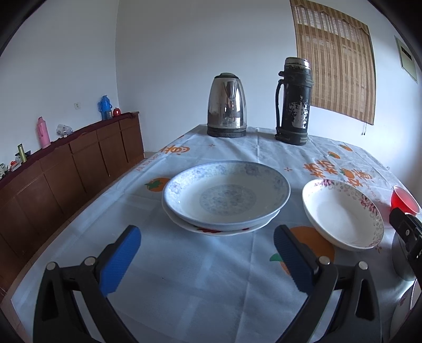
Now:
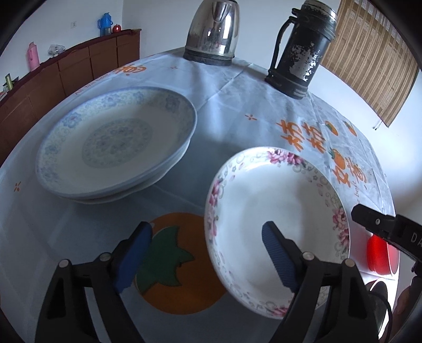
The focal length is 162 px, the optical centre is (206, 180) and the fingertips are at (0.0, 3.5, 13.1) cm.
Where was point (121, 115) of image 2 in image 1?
[215, 183]
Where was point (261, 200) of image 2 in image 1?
[322, 210]
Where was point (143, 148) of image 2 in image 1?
[255, 199]
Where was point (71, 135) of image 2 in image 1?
[182, 199]
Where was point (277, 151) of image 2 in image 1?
[317, 181]
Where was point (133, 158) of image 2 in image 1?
[254, 205]
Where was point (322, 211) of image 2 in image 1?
[354, 203]
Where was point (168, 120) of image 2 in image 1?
[256, 181]
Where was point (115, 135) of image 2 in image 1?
[224, 196]
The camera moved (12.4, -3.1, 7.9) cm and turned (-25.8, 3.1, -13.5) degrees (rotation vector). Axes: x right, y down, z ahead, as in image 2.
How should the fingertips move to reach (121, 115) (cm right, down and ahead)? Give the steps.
In image 1: (215, 183)
Lens distortion: too large to triangulate
Estimated depth ≈ 17.7 cm
Right of the camera ≈ -11.0 cm
Down from the camera ≈ -8.4 cm
From the fingertips = (right, down, depth) - fingertips = (-11.0, -8.4, 17.7) - (0.0, 3.5, 13.1) = (-11.0, -11.9, 4.6) cm
Would closing now pinch that exact spot? no
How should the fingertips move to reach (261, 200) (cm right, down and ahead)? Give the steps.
In image 1: (322, 210)
Lens distortion: too large to triangulate
Estimated depth ≈ 16.5 cm
Right of the camera ≈ 5.9 cm
Down from the camera ≈ 2.1 cm
From the fingertips = (right, down, depth) - fingertips = (5.9, 2.1, 16.5) - (0.0, 3.5, 13.1) = (5.9, -1.4, 3.4) cm
Would closing now pinch that exact spot? no
